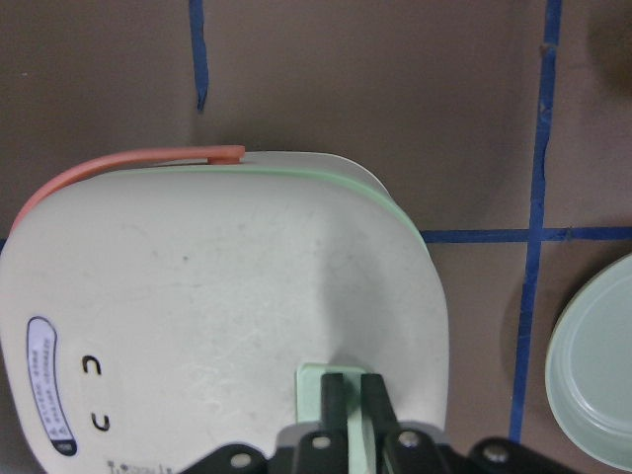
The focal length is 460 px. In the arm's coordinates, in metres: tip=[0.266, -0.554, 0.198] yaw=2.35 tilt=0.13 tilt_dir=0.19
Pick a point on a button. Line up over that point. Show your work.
Button: at (311, 379)
Going straight down, the gripper lands at: (353, 260)
Gap right in the image: about -0.015 m
Gap up in the image: about 0.006 m, after correcting for the viewing angle (in raw pixels, the point is below the landing spot)
Image right, in the arm's axes = (cos(yaw), sin(yaw)) = (cos(2.35), sin(2.35)) = (-0.703, 0.711)
Image up, in the arm's axes = (-sin(yaw), cos(yaw)) = (-0.711, -0.703)
Move = gap right * image right + gap up * image up = -0.015 * (-0.703, 0.711) + 0.006 * (-0.711, -0.703) = (0.006, -0.015) m
Goal = tip + move = (0.266, -0.554) + (0.006, -0.015) = (0.272, -0.569) m
Length of the move = sqrt(0.006^2 + (-0.015)^2) = 0.016 m
Lined up before the move (within 0.02 m)? 0.016 < 0.02, so yes
